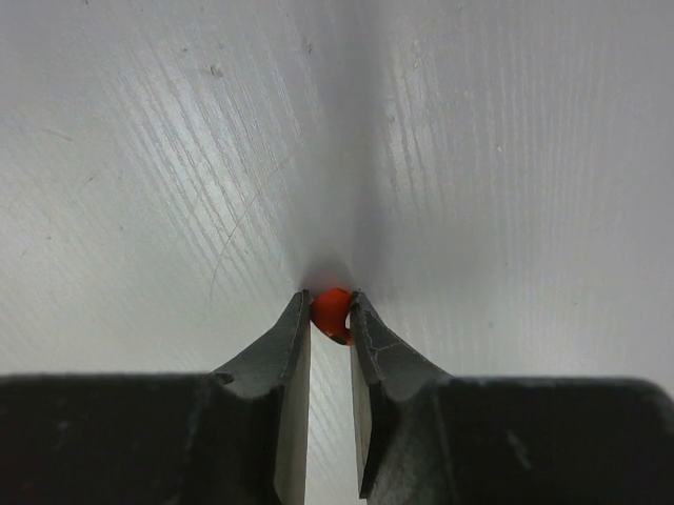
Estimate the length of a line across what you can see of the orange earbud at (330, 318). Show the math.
Real size ≈ 1.7 cm
Endpoints: (330, 289), (331, 338)
Size in the image = √((331 − 330)² + (338 − 289)²) = 49 px
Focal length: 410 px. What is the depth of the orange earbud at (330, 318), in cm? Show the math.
Depth = focal length × real size ÷ size in the image = 410 × 1.7 ÷ 49 = 14.2 cm
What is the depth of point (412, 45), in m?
0.108
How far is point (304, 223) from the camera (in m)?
0.135
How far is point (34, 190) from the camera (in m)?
0.125
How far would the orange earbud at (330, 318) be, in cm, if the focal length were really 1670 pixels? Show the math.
Depth = focal length × real size ÷ size in the image = 1670 × 1.7 ÷ 49 = 57.9 cm
